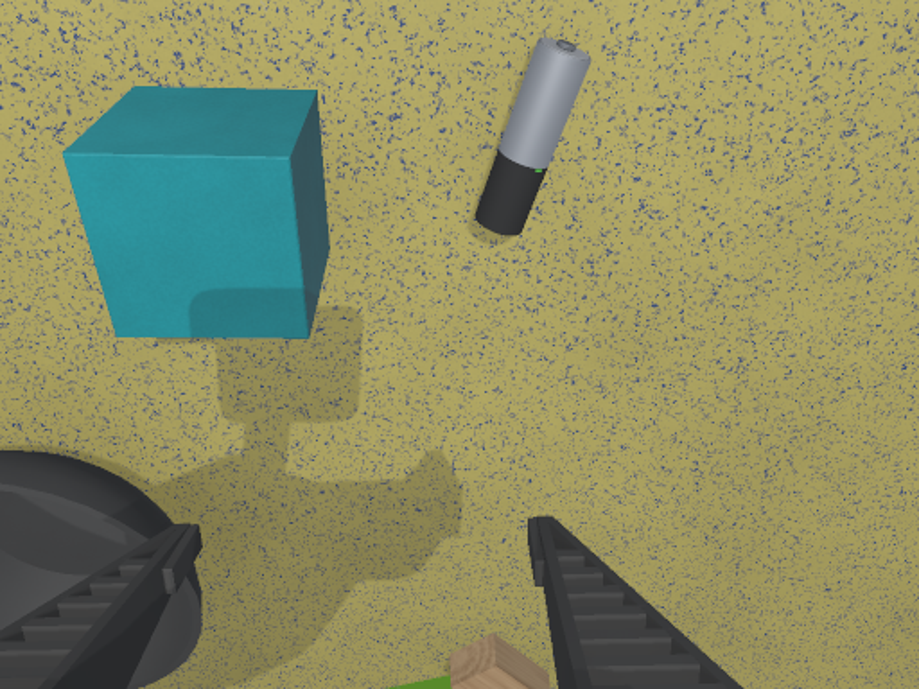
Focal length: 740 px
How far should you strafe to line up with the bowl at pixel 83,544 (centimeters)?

Left by 12.8 centimeters

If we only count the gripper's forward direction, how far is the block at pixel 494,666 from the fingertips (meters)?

0.141 meters

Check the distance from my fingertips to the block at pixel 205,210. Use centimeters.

7.8 centimeters

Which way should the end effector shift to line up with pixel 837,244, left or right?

Right

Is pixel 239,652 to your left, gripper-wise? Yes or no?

Yes

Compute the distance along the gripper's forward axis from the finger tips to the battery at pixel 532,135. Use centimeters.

7.0 centimeters

